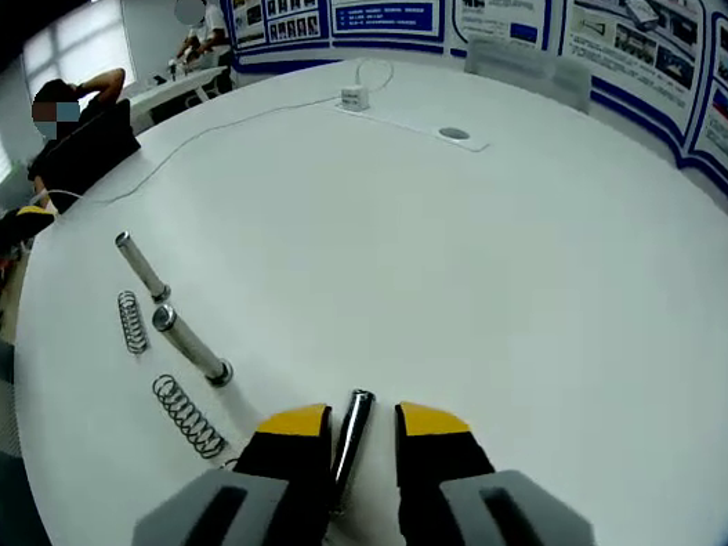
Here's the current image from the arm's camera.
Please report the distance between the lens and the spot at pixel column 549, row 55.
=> 57.3 centimetres.
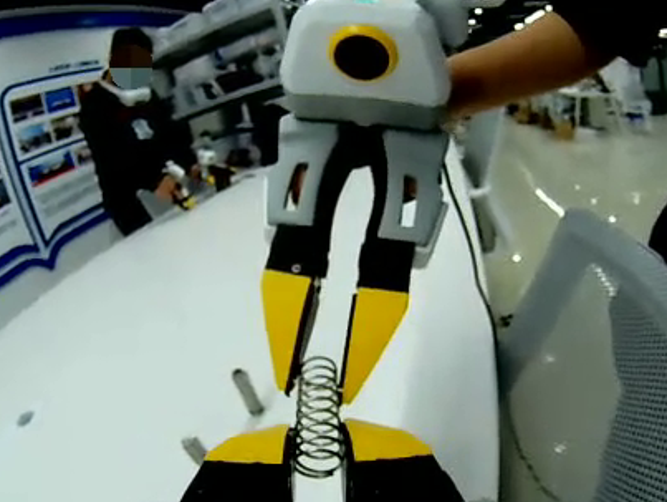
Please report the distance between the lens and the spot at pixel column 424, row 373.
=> 32.8 centimetres.
